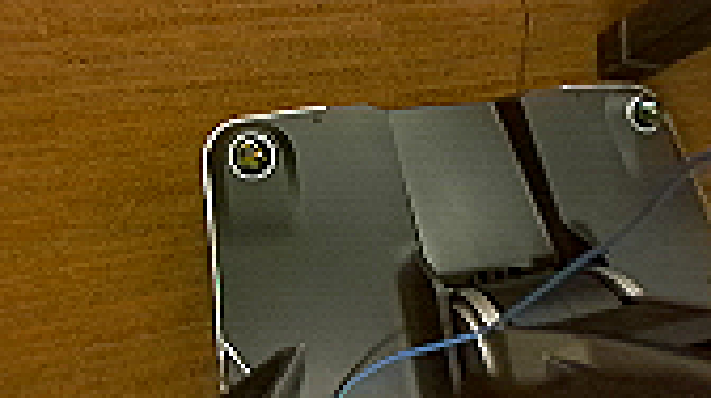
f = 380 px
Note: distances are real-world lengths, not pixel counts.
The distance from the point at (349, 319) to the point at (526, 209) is 28.2 cm.
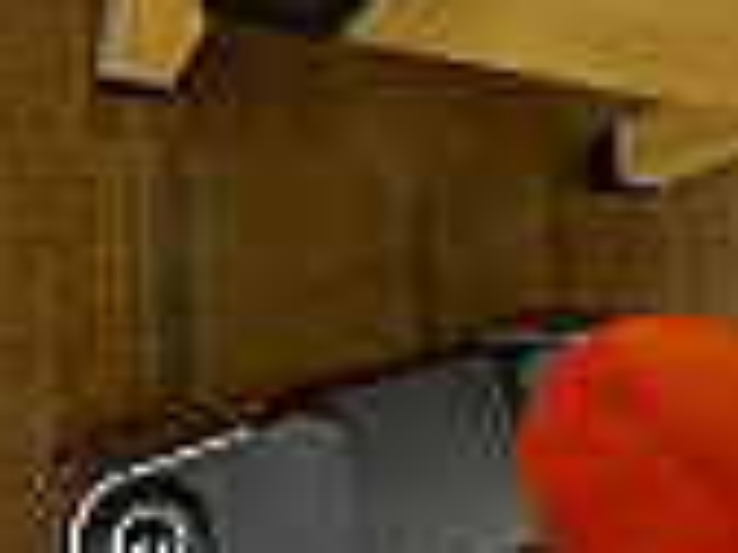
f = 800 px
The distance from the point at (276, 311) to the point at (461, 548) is 37.3 cm.
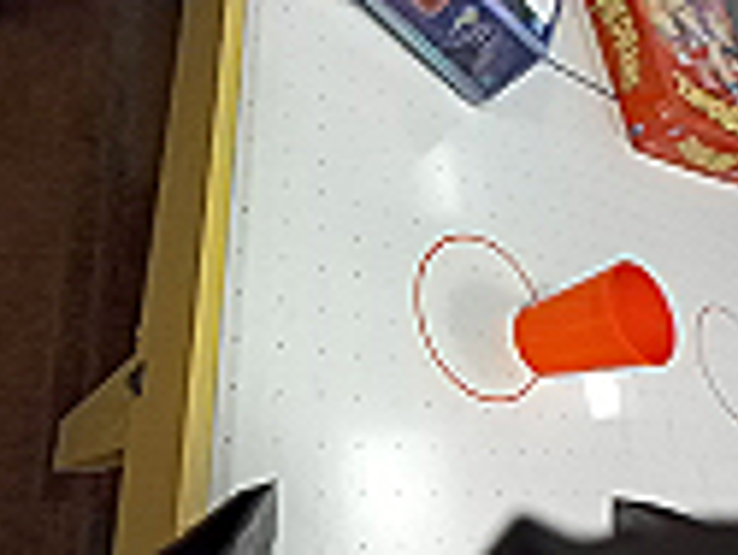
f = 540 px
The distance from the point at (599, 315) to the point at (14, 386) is 91.4 cm.
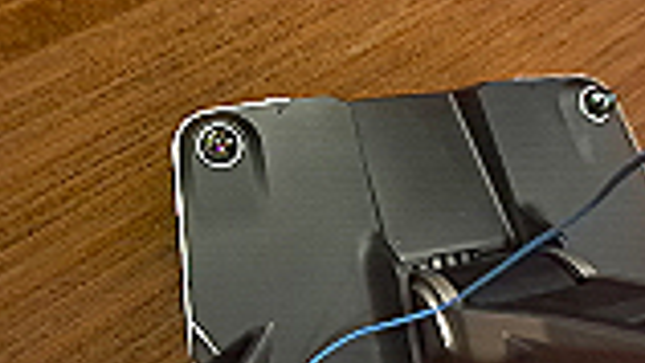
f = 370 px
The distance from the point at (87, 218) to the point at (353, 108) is 50.9 cm.
